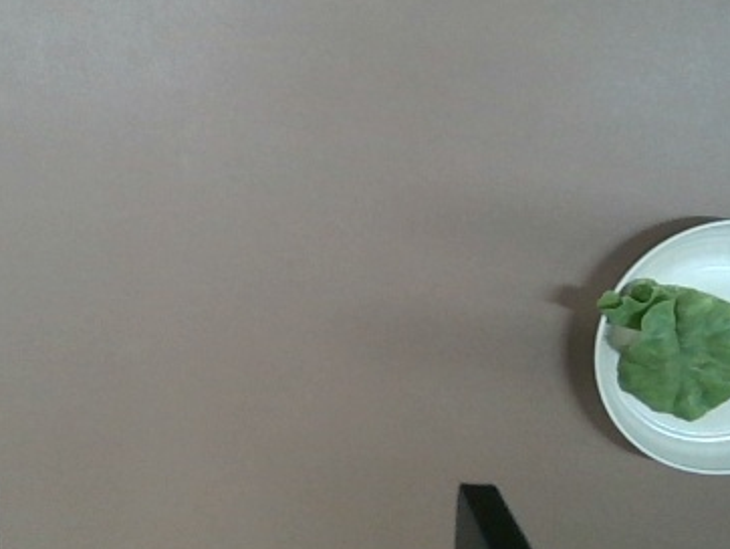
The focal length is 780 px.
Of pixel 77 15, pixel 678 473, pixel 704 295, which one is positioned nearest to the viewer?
pixel 77 15

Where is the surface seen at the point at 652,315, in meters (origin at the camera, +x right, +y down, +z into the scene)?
(0.210, 0.030, 0.606)

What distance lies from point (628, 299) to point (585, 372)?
77 mm

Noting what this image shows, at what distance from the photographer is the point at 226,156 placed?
586mm

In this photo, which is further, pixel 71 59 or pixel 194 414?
pixel 194 414

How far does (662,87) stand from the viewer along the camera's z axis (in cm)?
59.7

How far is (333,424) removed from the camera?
2.097 ft

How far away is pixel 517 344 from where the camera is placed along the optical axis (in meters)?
0.63

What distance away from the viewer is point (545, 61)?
1.924 feet

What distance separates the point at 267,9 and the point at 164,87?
9.7 centimetres

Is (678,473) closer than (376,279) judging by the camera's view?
No

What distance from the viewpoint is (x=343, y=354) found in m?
0.63

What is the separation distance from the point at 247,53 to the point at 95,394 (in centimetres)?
29.8

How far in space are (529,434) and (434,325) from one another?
119 millimetres

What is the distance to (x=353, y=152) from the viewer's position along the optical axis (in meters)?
0.59

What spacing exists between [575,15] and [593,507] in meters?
0.39

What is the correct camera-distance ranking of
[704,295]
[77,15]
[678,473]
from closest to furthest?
[77,15] → [704,295] → [678,473]

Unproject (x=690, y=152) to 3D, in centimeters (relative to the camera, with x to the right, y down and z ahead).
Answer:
(24.2, -9.2, 60.9)

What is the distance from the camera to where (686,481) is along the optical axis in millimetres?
668

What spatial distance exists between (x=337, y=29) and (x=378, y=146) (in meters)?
0.09

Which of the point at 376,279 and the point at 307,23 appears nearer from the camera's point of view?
the point at 307,23

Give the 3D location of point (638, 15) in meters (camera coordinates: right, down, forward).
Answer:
(0.198, -0.190, 0.584)

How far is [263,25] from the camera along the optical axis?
1.857 feet
